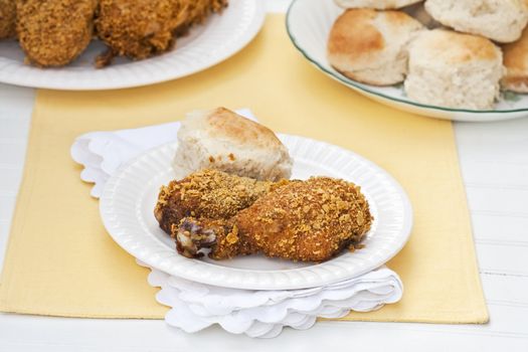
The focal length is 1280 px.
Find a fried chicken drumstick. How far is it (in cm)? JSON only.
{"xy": [283, 223], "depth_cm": 88.9}
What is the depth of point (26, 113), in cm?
113.1
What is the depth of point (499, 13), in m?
1.11
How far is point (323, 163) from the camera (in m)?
1.01
